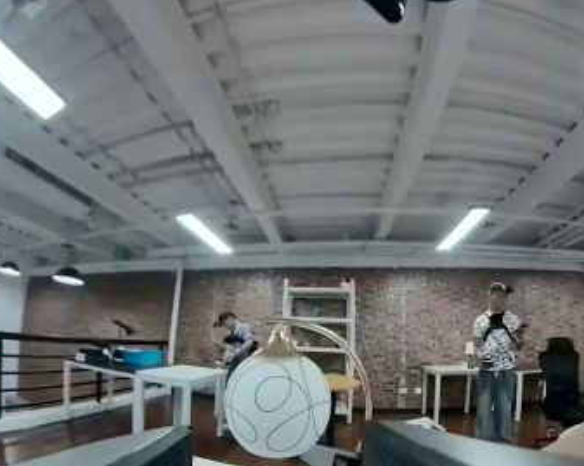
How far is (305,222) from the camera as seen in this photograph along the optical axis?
14.108 ft

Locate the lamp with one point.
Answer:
(278, 407)

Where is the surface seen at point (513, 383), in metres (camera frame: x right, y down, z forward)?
(2.261, 1.356, 1.875)

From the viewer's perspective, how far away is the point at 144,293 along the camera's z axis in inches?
189.49

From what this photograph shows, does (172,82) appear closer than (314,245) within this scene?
Yes

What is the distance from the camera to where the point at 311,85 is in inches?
80.79

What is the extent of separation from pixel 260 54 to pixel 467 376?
5033 millimetres

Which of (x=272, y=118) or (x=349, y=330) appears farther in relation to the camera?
(x=349, y=330)

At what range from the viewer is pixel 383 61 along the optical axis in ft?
5.92

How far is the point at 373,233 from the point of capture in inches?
174.25

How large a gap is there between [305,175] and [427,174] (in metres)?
1.44

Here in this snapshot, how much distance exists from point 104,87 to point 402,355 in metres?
5.06

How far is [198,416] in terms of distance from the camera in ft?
9.35

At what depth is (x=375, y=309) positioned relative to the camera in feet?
13.57

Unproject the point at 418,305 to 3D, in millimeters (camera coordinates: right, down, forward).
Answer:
(2155, 1153, 4058)

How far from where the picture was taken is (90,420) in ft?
6.83

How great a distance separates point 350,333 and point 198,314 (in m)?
2.81
